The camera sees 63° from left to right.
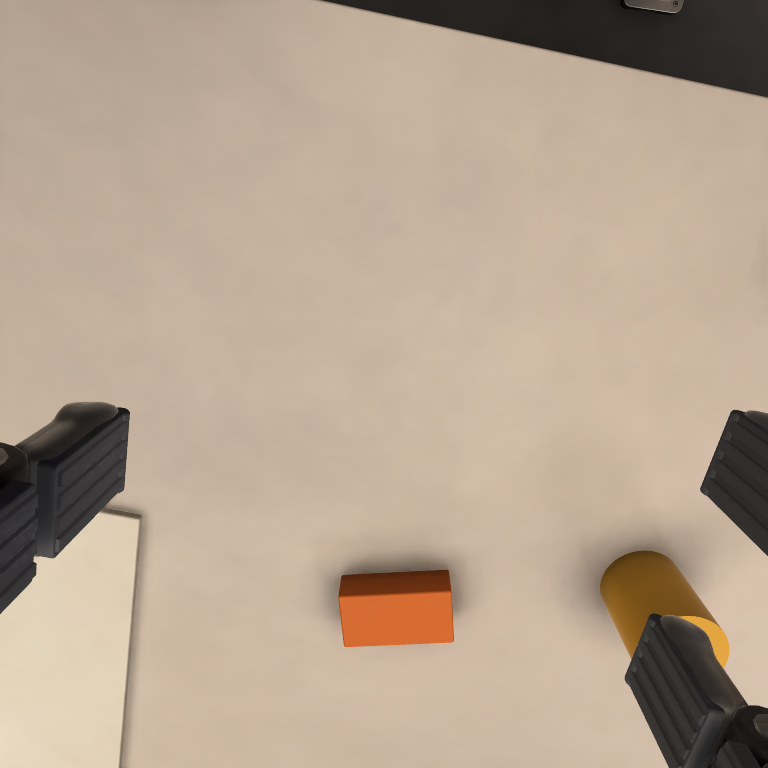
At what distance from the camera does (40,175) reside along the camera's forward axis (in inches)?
16.82

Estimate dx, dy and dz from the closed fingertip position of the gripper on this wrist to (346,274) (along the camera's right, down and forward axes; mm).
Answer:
(-32, -105, 298)

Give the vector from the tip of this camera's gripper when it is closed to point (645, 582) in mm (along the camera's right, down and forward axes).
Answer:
(193, 123, 327)

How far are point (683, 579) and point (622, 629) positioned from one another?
2.50 inches

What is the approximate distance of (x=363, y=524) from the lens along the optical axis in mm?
505

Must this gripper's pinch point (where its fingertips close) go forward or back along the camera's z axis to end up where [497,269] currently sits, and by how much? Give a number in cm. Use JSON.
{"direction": "forward", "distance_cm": 29.5}

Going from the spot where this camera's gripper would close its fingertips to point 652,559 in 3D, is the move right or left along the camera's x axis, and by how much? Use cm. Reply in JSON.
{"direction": "right", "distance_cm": 20.8}

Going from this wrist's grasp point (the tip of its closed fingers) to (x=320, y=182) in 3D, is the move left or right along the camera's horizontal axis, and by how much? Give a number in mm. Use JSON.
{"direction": "left", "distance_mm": 48}

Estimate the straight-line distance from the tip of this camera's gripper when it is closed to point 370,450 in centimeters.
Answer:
34.2

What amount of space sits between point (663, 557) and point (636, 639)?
86 millimetres

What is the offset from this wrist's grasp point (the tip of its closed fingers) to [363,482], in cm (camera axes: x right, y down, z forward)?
(-2.1, 5.1, 34.9)

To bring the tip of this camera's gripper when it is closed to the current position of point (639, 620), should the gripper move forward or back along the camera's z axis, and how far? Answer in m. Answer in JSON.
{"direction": "forward", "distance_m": 0.303}

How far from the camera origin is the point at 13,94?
41.2cm

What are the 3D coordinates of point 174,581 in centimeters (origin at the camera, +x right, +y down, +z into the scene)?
(-17.7, 16.7, 52.7)

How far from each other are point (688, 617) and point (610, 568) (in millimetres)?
82

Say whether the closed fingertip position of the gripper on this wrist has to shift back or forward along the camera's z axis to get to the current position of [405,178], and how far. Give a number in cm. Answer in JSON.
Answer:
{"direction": "forward", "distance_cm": 27.7}

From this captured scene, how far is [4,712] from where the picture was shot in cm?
56.6

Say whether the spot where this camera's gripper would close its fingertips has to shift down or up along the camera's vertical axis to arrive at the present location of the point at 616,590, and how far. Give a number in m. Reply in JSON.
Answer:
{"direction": "down", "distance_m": 0.135}

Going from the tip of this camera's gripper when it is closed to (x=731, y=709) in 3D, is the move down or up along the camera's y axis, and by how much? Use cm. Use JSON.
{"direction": "down", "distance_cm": 3.8}

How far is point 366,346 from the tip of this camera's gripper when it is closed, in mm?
320
